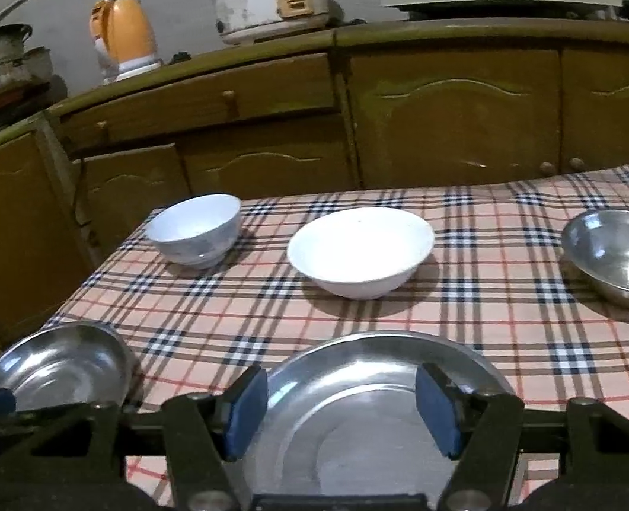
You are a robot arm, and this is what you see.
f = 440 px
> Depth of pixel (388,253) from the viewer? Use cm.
I'd say 48.4 centimeters.
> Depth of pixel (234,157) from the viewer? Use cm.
88.9 centimeters or so.
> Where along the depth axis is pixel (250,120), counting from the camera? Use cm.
Looks like 83.7 centimeters.
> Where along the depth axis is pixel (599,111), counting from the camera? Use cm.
That's 61.3 centimeters.
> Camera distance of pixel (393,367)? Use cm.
34.8 centimeters from the camera.
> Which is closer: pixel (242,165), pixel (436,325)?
Pixel (436,325) is nearer.
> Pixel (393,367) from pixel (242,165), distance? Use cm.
I get 64.8 centimeters.
